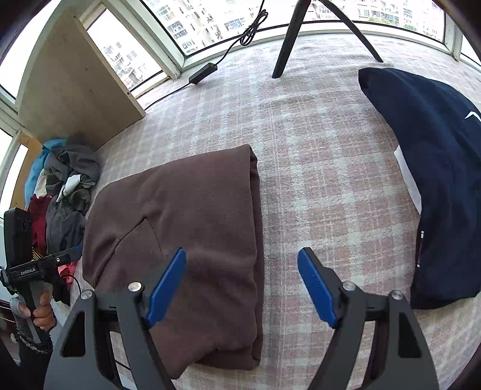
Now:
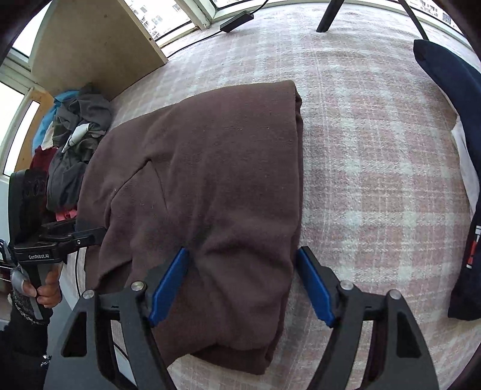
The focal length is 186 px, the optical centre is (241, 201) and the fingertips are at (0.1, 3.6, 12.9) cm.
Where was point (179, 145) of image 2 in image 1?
[166, 204]
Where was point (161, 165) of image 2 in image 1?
[154, 220]
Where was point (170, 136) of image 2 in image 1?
[159, 197]
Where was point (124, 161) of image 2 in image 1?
[121, 215]
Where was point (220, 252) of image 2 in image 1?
[204, 281]
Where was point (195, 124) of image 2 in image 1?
[178, 187]
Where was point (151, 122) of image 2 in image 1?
[141, 182]
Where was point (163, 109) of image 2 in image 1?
[149, 171]
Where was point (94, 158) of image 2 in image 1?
[93, 211]
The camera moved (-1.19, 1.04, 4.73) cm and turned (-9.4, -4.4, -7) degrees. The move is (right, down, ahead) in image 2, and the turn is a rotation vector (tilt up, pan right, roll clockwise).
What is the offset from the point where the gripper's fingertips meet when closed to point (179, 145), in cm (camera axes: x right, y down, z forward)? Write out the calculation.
In image 1: (166, 204)
Lens distortion: too large to triangulate
Estimated depth ≈ 13.2 cm
Right of the camera ≈ -4.8 cm
Down from the camera ≈ -4.4 cm
Offset = (right, down, depth) - fingertips = (-4.8, -4.4, 13.2) - (0.1, 3.6, 12.9) = (-4.9, -8.0, 0.3) cm
Is that point where the fingertips would close? no
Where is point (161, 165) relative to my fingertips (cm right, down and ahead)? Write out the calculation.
In image 1: (154, 220)
Lens distortion: too large to triangulate
Estimated depth ≈ 13.8 cm
Right of the camera ≈ -6.4 cm
Down from the camera ≈ -2.9 cm
Offset = (right, down, depth) - fingertips = (-6.4, -2.9, 13.8) - (0.1, 3.6, 12.9) = (-6.5, -6.5, 0.9) cm
Is that point where the fingertips would close? no
